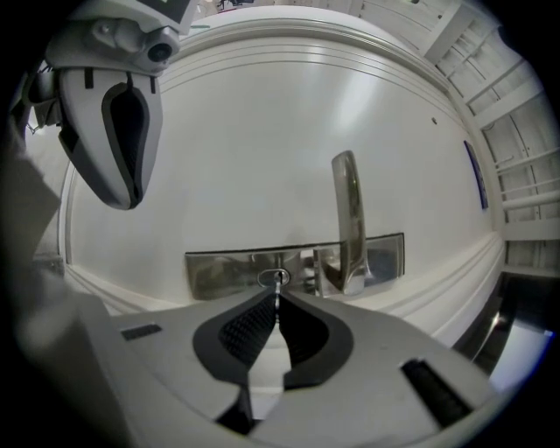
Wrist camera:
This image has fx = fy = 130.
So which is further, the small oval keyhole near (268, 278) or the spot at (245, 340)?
The small oval keyhole near (268, 278).
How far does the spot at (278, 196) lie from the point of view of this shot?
Around 6.5 in.
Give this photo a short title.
Robot gripper at a white door
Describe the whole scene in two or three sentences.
A wide, fisheye view shows a white door with a shiny metal handle and a metal plate holding a lock. A grey gripper with dark pads reaches in from the bottom, close to the lock, and another grey gripper finger hangs at the upper left. White beams and panelling can be seen on the right.
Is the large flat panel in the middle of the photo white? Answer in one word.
Yes
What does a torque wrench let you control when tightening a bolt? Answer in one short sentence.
It lets you control how much turning force is applied to the bolt.
